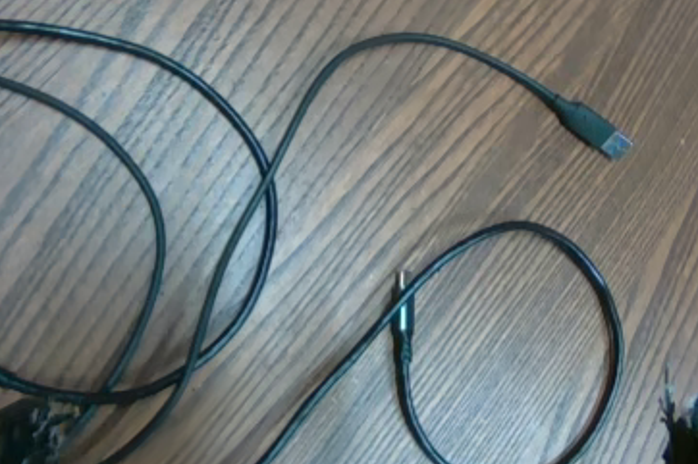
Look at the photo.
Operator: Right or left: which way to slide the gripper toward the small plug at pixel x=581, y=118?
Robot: right
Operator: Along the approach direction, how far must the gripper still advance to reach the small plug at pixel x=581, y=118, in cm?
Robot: approx. 24.9 centimeters
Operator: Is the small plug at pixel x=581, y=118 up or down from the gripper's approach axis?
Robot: down
